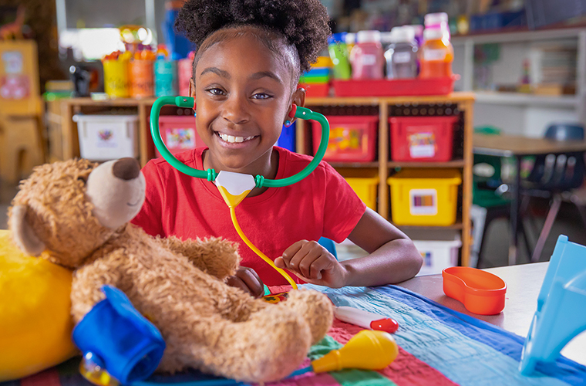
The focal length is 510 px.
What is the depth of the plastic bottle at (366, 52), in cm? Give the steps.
Endpoints: (366, 30), (366, 79)
True size ~ 20.5 cm
Size in pixels = 79 - 30 = 49 px
Distance from the camera = focal length * true size / size in pixels = 510 * 20.5 / 49 = 213.4 cm
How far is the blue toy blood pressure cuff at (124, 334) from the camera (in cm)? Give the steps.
Endpoints: (85, 314), (158, 366)
True size ~ 7.9 cm
Size in pixels = sqrt((158 - 85)**2 + (366 - 314)**2) = 90 px
Distance from the camera = focal length * true size / size in pixels = 510 * 7.9 / 90 = 44.8 cm
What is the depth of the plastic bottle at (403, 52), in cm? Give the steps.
Endpoints: (400, 26), (400, 78)
True size ~ 21.7 cm
Size in pixels = 78 - 26 = 52 px
Distance from the camera = focal length * true size / size in pixels = 510 * 21.7 / 52 = 212.8 cm
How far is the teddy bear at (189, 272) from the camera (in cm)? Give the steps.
Endpoints: (22, 180), (289, 372)
True size ~ 30.4 cm
Size in pixels = sqrt((289 - 22)**2 + (372 - 180)**2) = 329 px
Distance from the camera = focal length * true size / size in pixels = 510 * 30.4 / 329 = 47.1 cm
